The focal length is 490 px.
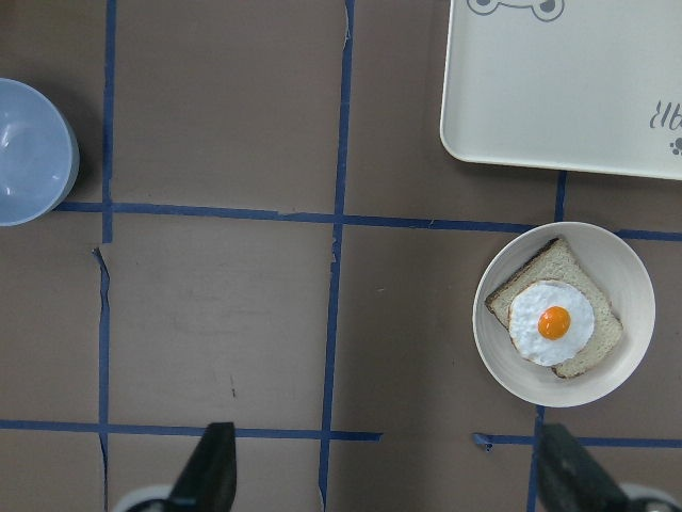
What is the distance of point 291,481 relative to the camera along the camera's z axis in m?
0.550

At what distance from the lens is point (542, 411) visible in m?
0.558

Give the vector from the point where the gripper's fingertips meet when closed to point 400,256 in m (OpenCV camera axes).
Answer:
(0.047, -0.057, 0.375)

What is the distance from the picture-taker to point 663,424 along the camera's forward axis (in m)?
0.567

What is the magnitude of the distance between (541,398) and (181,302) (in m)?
0.402

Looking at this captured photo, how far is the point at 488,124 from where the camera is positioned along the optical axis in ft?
1.726

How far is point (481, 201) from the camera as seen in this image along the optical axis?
0.534 m

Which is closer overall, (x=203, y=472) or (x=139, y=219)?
(x=203, y=472)

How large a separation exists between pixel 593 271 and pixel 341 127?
31.6 cm

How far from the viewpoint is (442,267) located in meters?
0.538

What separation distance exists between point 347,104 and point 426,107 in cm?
8.4

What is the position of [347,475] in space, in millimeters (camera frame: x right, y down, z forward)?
(2, 247, 553)

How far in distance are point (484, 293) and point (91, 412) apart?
442mm

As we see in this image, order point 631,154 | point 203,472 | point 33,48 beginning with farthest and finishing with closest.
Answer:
point 631,154
point 33,48
point 203,472

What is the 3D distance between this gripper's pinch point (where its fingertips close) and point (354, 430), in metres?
0.412

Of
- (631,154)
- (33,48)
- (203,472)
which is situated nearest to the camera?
(203,472)

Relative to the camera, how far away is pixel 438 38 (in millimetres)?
518

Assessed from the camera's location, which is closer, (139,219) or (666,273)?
(139,219)

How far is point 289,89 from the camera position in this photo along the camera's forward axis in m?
0.514

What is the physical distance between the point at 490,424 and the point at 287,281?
28.0 cm

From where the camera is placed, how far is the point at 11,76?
0.500 m

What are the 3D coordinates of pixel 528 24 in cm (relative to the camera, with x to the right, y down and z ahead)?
(19.3, -24.5, 52.0)

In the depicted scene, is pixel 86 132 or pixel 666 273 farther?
pixel 666 273

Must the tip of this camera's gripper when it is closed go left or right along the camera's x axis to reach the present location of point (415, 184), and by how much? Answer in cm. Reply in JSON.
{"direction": "right", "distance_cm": 6.3}

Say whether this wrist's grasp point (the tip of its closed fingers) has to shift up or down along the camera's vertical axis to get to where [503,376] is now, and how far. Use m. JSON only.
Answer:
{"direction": "down", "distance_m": 0.071}

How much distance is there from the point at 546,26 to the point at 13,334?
653 millimetres

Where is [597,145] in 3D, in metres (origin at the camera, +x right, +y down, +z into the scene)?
(0.273, -0.119, 0.534)
